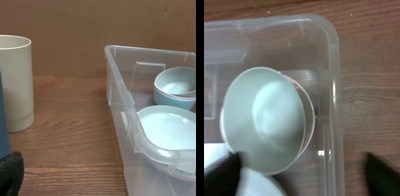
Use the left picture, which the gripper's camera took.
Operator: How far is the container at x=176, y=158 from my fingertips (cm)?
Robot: The gap is 8.6 centimetres.
